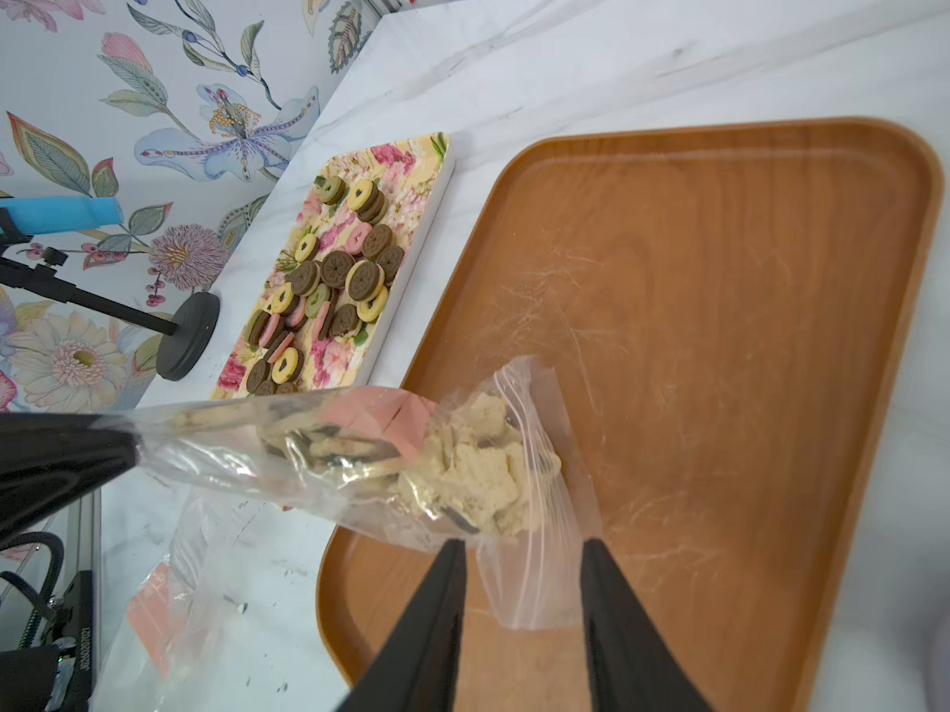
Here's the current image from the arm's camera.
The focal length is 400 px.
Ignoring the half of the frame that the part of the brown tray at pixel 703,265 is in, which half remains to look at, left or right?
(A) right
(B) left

B

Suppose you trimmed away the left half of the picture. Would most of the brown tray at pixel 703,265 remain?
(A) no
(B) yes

B

